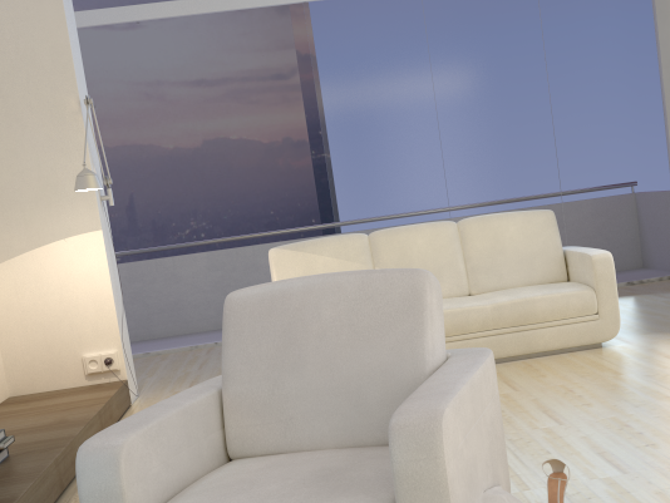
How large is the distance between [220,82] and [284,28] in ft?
4.89

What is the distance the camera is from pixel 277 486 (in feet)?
8.89

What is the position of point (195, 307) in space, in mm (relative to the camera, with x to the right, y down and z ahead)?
(-1312, 538, 10625)

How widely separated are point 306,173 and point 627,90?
24.6ft

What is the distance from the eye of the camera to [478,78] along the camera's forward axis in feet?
31.4

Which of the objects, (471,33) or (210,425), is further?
(471,33)

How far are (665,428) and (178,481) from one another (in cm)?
222

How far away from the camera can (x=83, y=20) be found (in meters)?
9.39

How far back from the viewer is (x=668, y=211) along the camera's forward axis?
9.70 meters

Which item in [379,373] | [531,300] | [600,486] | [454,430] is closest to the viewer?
[454,430]

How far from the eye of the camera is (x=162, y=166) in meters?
14.9

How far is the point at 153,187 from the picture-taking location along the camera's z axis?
14.7 m

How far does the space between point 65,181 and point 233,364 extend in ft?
13.1

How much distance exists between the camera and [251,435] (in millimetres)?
3137

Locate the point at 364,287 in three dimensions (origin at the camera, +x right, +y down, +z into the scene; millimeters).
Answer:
(84, 103, 3132)

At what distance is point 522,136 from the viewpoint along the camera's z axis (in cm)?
961

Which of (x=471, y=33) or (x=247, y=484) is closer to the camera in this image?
(x=247, y=484)

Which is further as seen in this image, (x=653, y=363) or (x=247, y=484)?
(x=653, y=363)

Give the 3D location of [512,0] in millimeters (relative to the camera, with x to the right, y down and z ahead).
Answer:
(1517, -2132, 9571)

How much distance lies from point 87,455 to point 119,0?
41.5ft

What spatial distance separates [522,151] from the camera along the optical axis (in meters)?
9.62

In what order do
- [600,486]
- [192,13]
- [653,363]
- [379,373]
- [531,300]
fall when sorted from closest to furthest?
[379,373] < [600,486] < [653,363] < [531,300] < [192,13]

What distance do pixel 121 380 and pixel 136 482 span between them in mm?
4313
